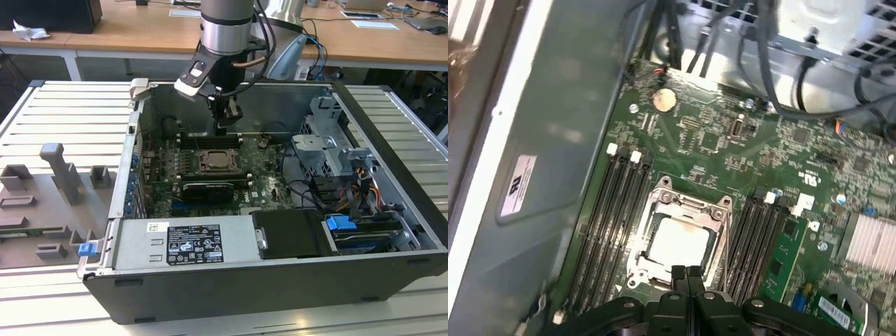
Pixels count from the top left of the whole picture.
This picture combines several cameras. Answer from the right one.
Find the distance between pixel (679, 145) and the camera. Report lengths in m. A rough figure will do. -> Roughly 0.24 m
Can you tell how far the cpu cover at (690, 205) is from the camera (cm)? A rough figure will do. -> Roughly 24 cm
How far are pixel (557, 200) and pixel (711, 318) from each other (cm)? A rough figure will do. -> Roughly 14 cm
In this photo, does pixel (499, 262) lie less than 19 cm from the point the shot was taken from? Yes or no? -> Yes
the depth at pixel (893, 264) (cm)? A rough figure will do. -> Roughly 23 cm
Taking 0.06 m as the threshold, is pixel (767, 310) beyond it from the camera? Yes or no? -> Yes
